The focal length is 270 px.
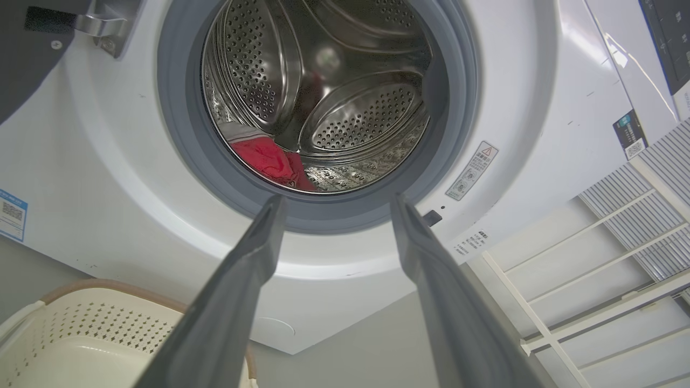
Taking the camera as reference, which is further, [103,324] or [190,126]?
[103,324]

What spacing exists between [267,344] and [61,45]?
576 mm

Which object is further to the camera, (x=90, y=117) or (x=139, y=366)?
(x=139, y=366)

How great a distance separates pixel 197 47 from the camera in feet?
0.884

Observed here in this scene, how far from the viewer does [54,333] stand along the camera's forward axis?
0.339 meters

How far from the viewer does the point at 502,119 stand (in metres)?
0.293

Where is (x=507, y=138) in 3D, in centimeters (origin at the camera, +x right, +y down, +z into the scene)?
(19.1, -5.8, 30.5)

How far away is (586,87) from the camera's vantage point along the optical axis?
25.6cm

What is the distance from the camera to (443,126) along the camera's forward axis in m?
0.304

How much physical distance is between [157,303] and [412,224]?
43.8 cm

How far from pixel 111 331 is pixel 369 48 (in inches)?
27.92

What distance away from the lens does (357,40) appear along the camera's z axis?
1.923 ft

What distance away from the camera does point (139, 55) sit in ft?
0.837

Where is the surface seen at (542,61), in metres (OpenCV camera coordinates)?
(0.194, -0.124, 0.250)

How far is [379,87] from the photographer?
658 mm

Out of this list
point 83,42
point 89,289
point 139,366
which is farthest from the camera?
point 139,366

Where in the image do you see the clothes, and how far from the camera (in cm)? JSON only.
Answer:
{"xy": [267, 161], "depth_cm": 46.1}

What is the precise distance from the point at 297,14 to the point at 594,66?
523mm
